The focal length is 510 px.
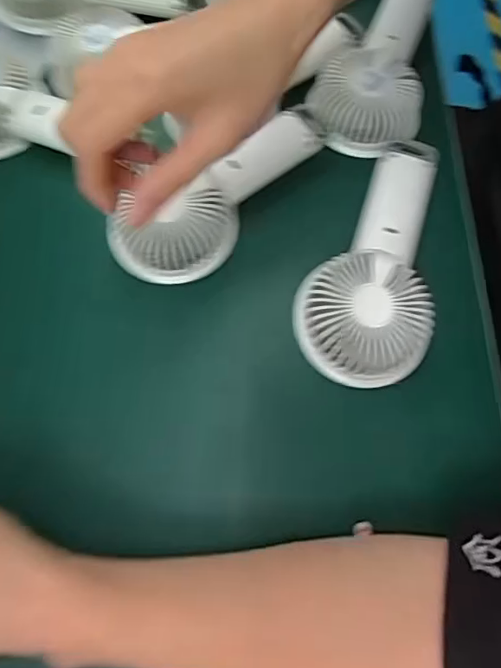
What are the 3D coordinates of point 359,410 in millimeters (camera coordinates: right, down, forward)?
(73, 41, 361)

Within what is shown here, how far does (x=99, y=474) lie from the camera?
0.340m

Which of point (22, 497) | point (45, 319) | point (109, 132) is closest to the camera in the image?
point (109, 132)

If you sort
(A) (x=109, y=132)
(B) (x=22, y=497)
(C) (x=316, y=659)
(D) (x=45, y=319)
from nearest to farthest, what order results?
(A) (x=109, y=132) → (C) (x=316, y=659) → (B) (x=22, y=497) → (D) (x=45, y=319)

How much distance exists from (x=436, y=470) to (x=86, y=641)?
20.7 cm

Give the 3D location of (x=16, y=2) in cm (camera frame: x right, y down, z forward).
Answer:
(-19.1, -26.9, 36.0)

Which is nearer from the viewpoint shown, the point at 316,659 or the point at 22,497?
the point at 316,659

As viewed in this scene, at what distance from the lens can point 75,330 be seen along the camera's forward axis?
0.360 metres

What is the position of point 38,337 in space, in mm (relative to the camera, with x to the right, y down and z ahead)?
(-142, -6, 359)

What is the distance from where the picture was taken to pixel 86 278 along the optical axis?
36.5 centimetres

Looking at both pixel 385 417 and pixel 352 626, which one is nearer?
pixel 352 626

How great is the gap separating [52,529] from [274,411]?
0.469 feet

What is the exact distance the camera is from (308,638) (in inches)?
11.44

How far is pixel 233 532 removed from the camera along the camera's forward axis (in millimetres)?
339

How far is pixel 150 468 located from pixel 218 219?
16.2cm

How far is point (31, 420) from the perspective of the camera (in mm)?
346

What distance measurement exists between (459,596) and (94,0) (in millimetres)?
473

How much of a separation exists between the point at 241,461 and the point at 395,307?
137 millimetres

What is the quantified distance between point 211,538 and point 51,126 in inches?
11.88

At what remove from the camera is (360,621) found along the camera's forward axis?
29.4 cm

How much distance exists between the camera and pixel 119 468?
1.128ft

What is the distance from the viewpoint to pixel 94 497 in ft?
1.097

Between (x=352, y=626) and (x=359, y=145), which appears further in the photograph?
(x=359, y=145)
